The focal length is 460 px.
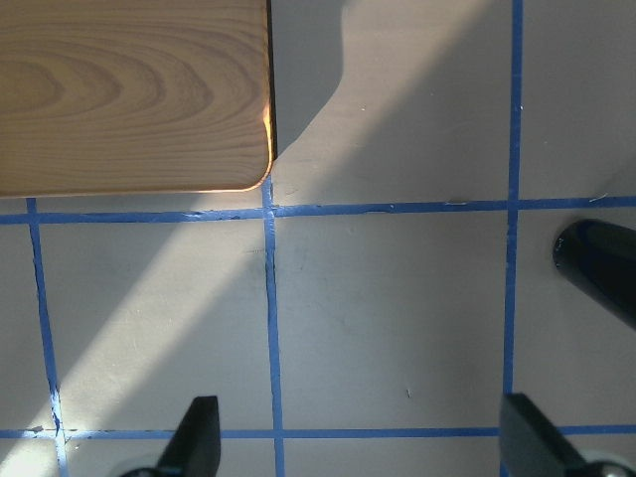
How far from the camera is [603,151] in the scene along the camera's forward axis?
0.439m

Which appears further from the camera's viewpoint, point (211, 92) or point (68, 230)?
point (68, 230)

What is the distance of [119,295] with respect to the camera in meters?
0.477

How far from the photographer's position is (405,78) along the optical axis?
0.436m

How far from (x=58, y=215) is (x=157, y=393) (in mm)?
212

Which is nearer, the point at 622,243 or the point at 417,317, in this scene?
the point at 622,243

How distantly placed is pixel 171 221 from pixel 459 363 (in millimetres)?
328

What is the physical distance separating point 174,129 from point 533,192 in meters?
0.354

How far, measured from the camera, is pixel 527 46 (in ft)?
1.404

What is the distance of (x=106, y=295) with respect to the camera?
0.477m

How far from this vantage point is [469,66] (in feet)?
1.418

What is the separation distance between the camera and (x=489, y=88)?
0.434 metres

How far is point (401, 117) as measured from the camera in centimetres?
44.1

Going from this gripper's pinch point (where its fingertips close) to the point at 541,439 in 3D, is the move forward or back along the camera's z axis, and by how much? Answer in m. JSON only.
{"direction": "back", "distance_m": 0.042}

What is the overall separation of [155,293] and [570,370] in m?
0.435

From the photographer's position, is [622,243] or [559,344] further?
[559,344]

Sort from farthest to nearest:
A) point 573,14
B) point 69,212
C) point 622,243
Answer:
1. point 69,212
2. point 573,14
3. point 622,243

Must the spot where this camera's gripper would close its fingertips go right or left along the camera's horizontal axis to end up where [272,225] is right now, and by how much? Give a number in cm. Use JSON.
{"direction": "left", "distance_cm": 6.2}

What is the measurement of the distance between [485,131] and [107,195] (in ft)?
1.236

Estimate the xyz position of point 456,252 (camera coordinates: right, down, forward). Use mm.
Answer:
(134, 15, 458)

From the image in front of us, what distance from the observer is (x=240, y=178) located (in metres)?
0.448

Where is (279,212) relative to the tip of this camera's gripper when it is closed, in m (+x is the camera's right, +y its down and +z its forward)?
(-0.054, -0.084, 0.298)

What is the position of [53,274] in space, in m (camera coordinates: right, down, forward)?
(-0.280, 0.039, 0.476)

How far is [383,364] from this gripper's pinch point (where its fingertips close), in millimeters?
330

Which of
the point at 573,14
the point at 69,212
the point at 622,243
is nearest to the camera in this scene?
the point at 622,243

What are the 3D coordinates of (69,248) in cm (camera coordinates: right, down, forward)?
(-26.0, 1.2, 47.1)

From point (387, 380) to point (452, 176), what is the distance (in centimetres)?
21.9
